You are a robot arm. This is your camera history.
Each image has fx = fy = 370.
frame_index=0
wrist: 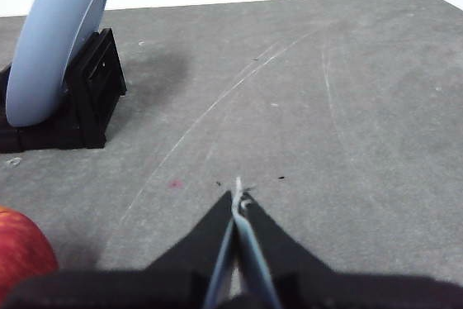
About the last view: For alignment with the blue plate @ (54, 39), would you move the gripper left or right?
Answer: left
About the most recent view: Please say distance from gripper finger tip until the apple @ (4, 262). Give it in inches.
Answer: 5.2
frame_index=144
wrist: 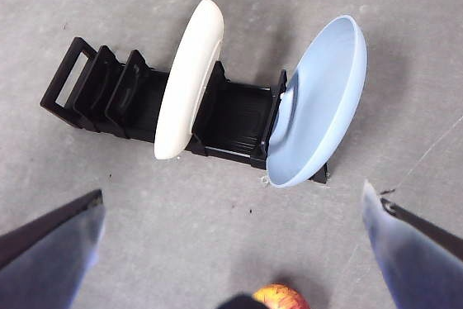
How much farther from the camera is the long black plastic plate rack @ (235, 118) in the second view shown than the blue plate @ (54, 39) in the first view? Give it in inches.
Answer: 9.8
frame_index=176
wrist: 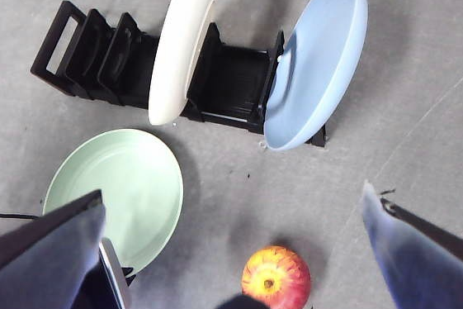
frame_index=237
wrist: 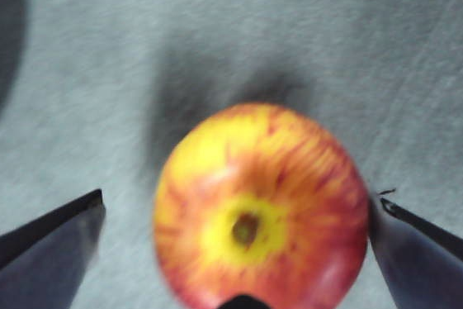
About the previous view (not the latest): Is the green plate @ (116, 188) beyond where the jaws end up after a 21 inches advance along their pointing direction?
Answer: No
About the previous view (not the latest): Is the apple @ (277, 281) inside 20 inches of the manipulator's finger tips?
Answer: Yes
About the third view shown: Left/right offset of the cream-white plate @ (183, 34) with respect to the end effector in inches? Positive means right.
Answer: -1.9
